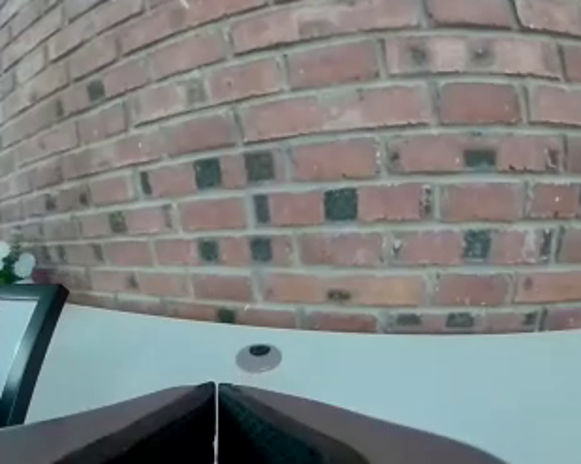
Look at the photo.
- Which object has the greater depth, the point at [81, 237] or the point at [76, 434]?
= point at [81, 237]
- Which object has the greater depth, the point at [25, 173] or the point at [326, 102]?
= point at [25, 173]
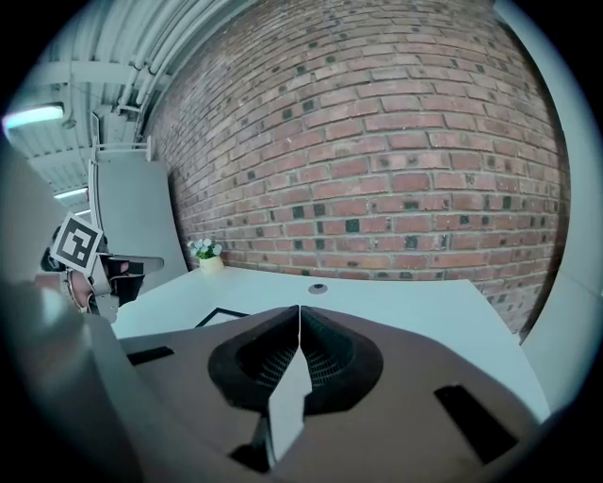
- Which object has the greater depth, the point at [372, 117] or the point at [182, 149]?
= point at [182, 149]
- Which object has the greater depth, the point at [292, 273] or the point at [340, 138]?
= point at [292, 273]
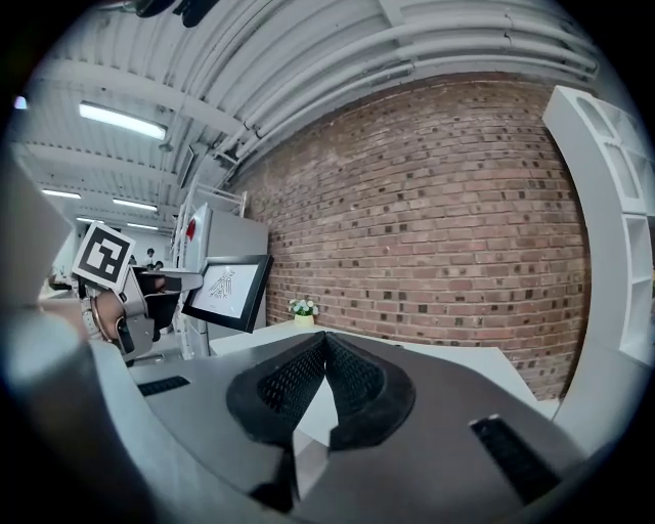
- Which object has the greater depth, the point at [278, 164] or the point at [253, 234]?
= point at [278, 164]
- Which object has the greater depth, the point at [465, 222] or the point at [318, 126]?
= point at [318, 126]
